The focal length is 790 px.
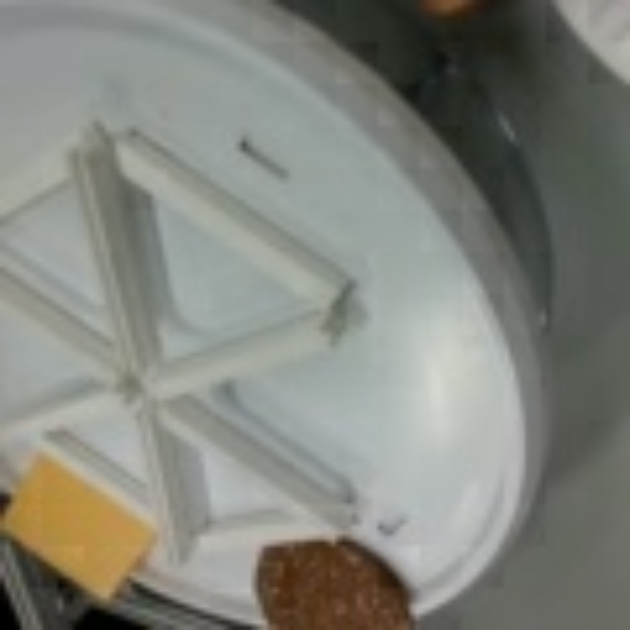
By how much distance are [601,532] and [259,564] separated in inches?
5.90

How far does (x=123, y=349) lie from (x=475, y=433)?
12.1 cm

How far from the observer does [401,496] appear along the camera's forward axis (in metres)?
0.284

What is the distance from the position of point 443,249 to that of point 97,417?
0.603 feet

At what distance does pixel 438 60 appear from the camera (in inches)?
11.01

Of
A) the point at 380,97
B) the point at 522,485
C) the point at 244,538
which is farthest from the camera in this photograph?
the point at 244,538

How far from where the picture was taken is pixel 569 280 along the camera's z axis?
30.5cm

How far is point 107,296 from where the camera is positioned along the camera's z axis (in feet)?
0.842

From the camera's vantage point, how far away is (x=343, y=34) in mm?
285

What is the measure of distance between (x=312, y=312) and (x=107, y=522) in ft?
0.572

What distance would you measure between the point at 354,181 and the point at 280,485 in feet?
0.387

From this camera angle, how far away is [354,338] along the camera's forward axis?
25.2 centimetres

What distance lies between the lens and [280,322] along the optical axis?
0.825 ft

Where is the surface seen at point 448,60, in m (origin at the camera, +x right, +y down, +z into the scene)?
(0.038, -0.098, 0.280)

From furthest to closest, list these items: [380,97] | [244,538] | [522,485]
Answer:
[244,538] → [522,485] → [380,97]

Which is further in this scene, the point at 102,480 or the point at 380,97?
the point at 102,480

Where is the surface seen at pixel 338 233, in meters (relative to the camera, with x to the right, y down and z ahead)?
(-0.001, -0.031, 0.232)

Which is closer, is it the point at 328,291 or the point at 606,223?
the point at 328,291

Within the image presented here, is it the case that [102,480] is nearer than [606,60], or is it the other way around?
[606,60]

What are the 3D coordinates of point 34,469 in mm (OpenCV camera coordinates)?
(-136, 58, 356)

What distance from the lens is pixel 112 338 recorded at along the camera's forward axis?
0.935 ft

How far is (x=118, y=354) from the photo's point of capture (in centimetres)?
27.6

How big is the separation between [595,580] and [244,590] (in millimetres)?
159
